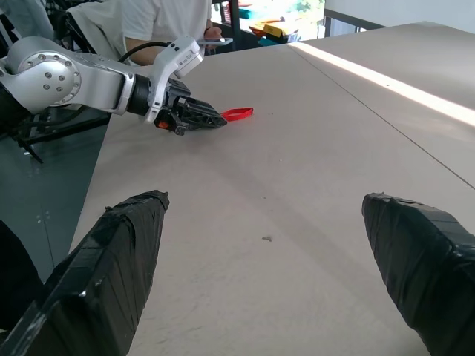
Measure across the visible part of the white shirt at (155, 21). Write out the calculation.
Actual size: about 31.9 cm
Opposite edges: (122, 21), (206, 21)
Apparent size = 206 - 122 = 84 px
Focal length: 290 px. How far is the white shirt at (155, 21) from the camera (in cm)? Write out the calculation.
Distance from the camera = focal length * actual size / apparent size = 290 * 31.9 / 84 = 110.1 cm
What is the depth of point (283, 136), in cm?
38.8
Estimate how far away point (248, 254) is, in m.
0.245
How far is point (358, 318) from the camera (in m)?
0.194
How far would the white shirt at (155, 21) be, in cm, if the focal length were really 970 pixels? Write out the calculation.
Distance from the camera = focal length * actual size / apparent size = 970 * 31.9 / 84 = 368.4 cm
